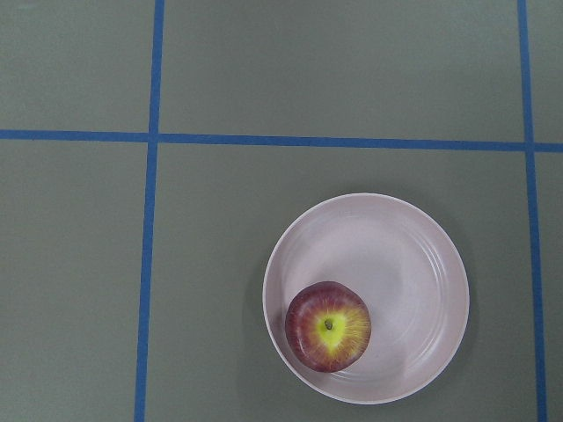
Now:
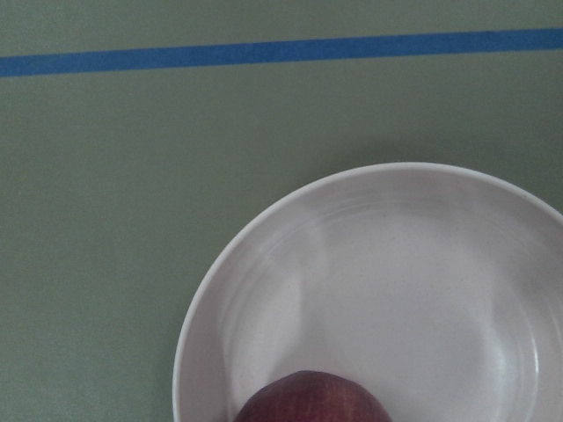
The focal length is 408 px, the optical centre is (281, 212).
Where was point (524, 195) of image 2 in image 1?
[416, 209]
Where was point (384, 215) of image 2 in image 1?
[358, 217]
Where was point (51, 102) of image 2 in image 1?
[202, 157]
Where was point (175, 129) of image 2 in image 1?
[261, 173]
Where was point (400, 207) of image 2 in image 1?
[365, 214]
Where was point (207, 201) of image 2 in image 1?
[275, 208]
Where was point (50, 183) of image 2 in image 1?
[198, 195]
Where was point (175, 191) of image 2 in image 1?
[260, 202]
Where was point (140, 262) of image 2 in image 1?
[240, 236]
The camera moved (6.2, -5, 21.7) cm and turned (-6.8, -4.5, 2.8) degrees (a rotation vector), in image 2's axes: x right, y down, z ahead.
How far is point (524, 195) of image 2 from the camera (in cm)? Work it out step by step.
Match in image 1: (416, 209)
Lens distortion: small
Corrected for the turn = (416, 209) rotated by (6.8, 4.5, -2.8) degrees = (452, 152)
Disparity in x = 452 - 524 = -72 px
Pixels from centre = 452 - 281 = 171 px
Depth = (focal length * move right - pixels from centre * move ahead) / disparity = (408 * 6.2 - 171 * 21.7) / (-72) = (2529.6 - 3710.7) / (-72) = -1181.1 / (-72) = 16.4 cm
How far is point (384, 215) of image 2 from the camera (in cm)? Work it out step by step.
Match in image 1: (358, 217)
Lens distortion: small
Corrected for the turn = (358, 217) rotated by (6.8, 4.5, -2.8) degrees = (391, 163)
Disparity in y = 163 - 215 = -52 px
Pixels from centre = 163 - 212 = -49 px
Depth = (focal length * move down - pixels from centre * move ahead) / disparity = (408 * (-5) - (-49) * 21.7) / (-52) = (-2040 - (-1063.3)) / (-52) = -976.7 / (-52) = 18.8 cm
